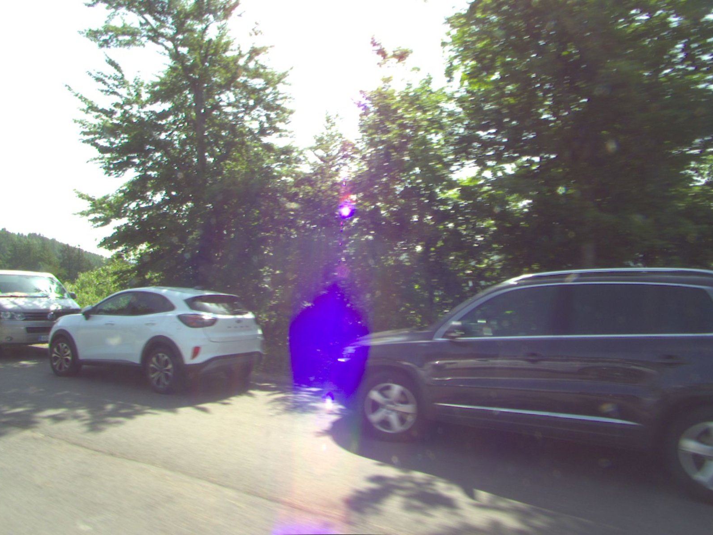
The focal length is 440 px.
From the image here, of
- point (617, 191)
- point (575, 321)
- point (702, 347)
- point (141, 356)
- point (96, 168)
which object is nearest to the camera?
point (702, 347)

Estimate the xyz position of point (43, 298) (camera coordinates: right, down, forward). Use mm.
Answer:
(-7462, 693, 10006)

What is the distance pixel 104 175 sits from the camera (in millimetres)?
10027

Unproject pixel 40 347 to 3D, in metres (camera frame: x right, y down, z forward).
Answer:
(-8.29, 2.01, 10.99)

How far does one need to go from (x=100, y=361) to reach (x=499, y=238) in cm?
679

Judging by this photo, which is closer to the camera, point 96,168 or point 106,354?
point 106,354

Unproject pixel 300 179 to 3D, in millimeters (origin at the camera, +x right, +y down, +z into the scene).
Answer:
(-1325, -1977, 10189)

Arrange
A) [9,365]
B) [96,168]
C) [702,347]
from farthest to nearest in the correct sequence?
[96,168] > [9,365] > [702,347]

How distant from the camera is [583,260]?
7303 mm

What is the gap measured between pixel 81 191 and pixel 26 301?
142 inches

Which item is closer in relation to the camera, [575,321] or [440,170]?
[575,321]

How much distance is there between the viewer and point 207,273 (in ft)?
37.4

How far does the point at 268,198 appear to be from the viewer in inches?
411

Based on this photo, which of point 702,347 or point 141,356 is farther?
point 141,356

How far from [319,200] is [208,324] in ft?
16.9

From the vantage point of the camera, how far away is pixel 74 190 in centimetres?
1172

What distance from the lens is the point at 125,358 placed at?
21.6 feet

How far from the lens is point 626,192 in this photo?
24.8 feet

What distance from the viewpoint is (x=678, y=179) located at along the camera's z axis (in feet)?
20.1

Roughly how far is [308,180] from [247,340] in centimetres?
441

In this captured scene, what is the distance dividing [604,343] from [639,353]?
0.78 ft

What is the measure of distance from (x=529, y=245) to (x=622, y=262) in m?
1.50

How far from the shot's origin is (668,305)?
379 centimetres
